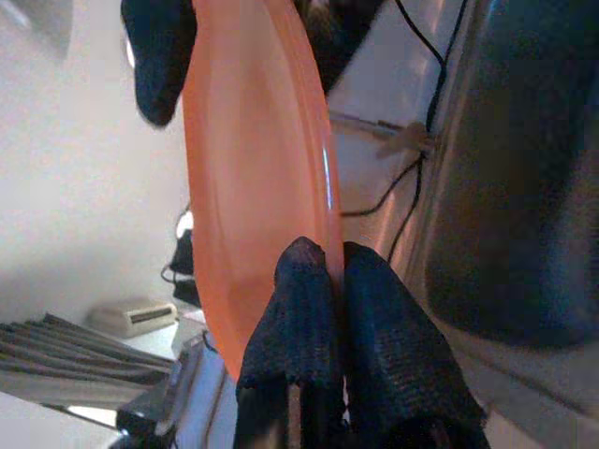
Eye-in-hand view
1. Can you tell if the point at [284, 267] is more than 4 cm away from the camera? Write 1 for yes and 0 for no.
1
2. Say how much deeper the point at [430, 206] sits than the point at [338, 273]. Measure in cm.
40.9
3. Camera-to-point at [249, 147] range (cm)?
17.0
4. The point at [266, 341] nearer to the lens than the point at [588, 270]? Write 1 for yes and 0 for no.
1
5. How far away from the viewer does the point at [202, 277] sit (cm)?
26.5
